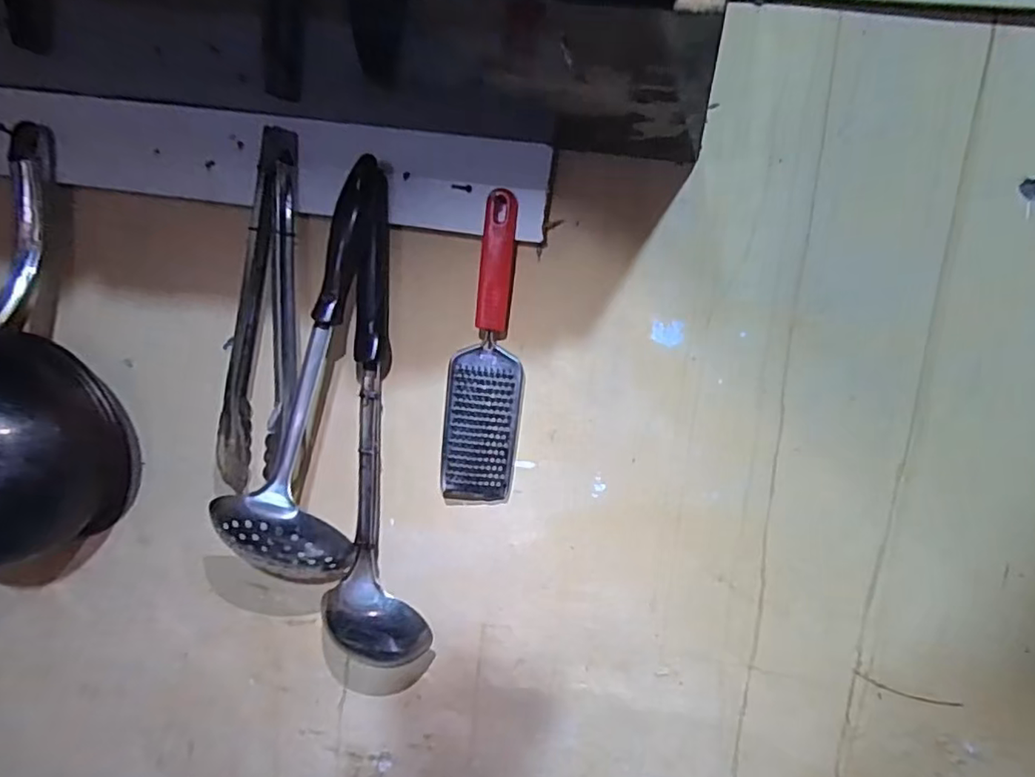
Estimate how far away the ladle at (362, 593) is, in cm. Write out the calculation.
Edge pixels: (374, 175), (421, 653)
Actual size ~ 37.2 cm
Apparent size = sqrt((421 - 374)**2 + (653 - 175)**2) = 480 px
Focal length ~ 590 px
Depth = focal length * actual size / apparent size = 590 * 37.2 / 480 = 45.7 cm
